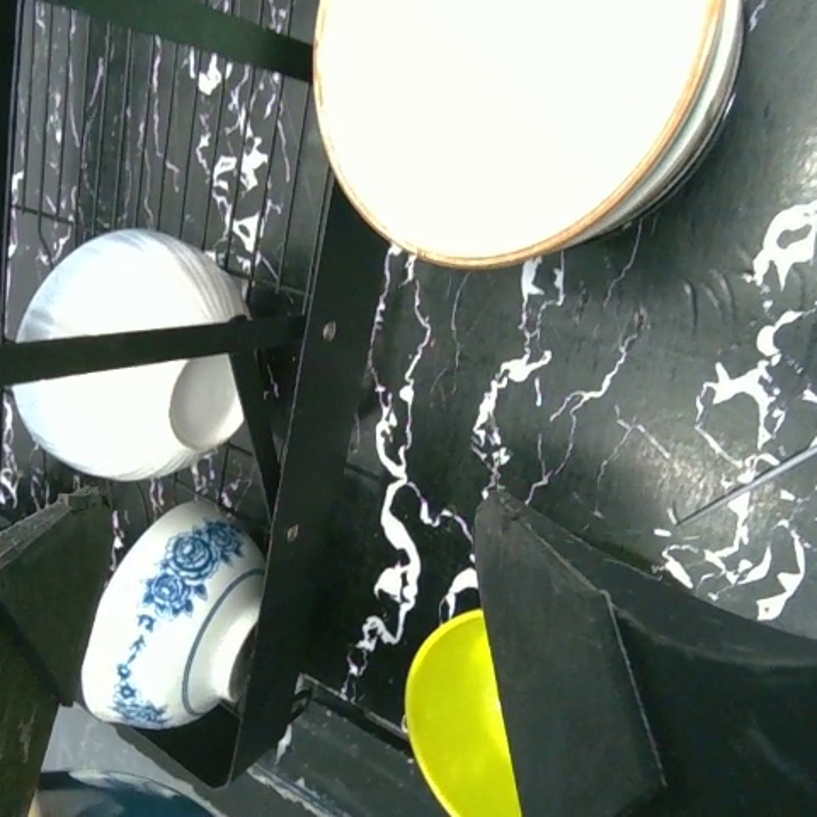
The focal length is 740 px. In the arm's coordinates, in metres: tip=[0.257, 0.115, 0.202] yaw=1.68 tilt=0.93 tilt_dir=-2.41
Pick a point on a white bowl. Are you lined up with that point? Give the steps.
White bowl: at (502, 148)
Where the gripper would land if it went straight down: (589, 397)
Gap right in the picture ≈ 0.004 m
Gap up in the picture ≈ 0.081 m
Picture right, in the arm's axes = (cos(yaw), sin(yaw)) = (cos(1.68), sin(1.68)) = (-0.109, 0.994)
Picture up, in the arm's axes = (-sin(yaw), cos(yaw)) = (-0.994, -0.109)
Move = gap right · picture right + gap up · picture up = 0.004 · (-0.109, 0.994) + 0.081 · (-0.994, -0.109) = (-0.081, -0.005) m
New position = tip + move = (0.257, 0.115) + (-0.081, -0.005) = (0.176, 0.110) m
Length of the move = √((-0.081)² + (-0.005)²) = 0.081 m
Lined up (within 0.02 m)? 0.081 ≥ 0.02, so no
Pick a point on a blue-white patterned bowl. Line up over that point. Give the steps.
Blue-white patterned bowl: at (177, 613)
Where the gripper would land if it went straight down: (589, 397)
Gap right in the picture ≈ -0.147 m
Gap up in the picture ≈ -0.098 m
Picture right, in the arm's axes = (cos(yaw), sin(yaw)) = (cos(1.68), sin(1.68)) = (-0.109, 0.994)
Picture up, in the arm's axes = (-sin(yaw), cos(yaw)) = (-0.994, -0.109)
Move = gap right · picture right + gap up · picture up = -0.147 · (-0.109, 0.994) + (-0.098) · (-0.994, -0.109) = (0.113, -0.135) m
New position = tip + move = (0.257, 0.115) + (0.113, -0.135) = (0.370, -0.020) m
Length of the move = √(0.113² + (-0.135)²) = 0.176 m
Lined up before the move (within 0.02 m)? 0.176 ≥ 0.02, so no
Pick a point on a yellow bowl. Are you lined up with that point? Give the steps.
Yellow bowl: at (453, 698)
Where the gripper would land if it went straight down: (589, 397)
Gap right in the picture ≈ -0.042 m
Gap up in the picture ≈ -0.131 m
Picture right, in the arm's axes = (cos(yaw), sin(yaw)) = (cos(1.68), sin(1.68)) = (-0.109, 0.994)
Picture up, in the arm's axes = (-sin(yaw), cos(yaw)) = (-0.994, -0.109)
Move = gap right · picture right + gap up · picture up = -0.042 · (-0.109, 0.994) + (-0.131) · (-0.994, -0.109) = (0.135, -0.027) m
New position = tip + move = (0.257, 0.115) + (0.135, -0.027) = (0.392, 0.088) m
Length of the move = √(0.135² + (-0.027)²) = 0.138 m
Lined up (within 0.02 m)? 0.138 ≥ 0.02, so no
